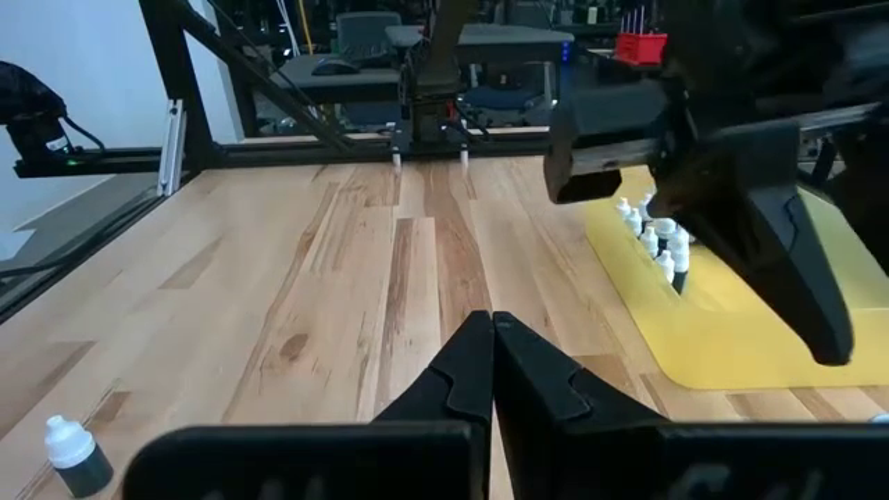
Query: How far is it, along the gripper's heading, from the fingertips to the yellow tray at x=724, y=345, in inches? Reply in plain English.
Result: The along-axis distance from the fingertips to the yellow tray at x=724, y=345 works out to 5.5 inches.
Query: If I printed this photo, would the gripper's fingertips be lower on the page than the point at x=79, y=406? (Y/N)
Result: N.
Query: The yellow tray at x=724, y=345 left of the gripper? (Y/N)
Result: N
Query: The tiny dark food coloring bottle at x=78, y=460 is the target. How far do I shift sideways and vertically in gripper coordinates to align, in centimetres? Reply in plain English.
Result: Aligning the claw with the tiny dark food coloring bottle at x=78, y=460 in the tool frame takes 20.0 centimetres to the left and 12.4 centimetres down.
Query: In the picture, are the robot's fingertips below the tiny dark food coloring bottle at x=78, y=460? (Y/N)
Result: N.
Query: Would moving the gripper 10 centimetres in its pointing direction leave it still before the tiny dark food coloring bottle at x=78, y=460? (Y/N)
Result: N
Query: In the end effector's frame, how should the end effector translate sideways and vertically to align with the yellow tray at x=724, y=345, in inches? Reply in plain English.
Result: Aligning the claw with the yellow tray at x=724, y=345 in the gripper's frame takes 6.1 inches to the right and 3.6 inches down.
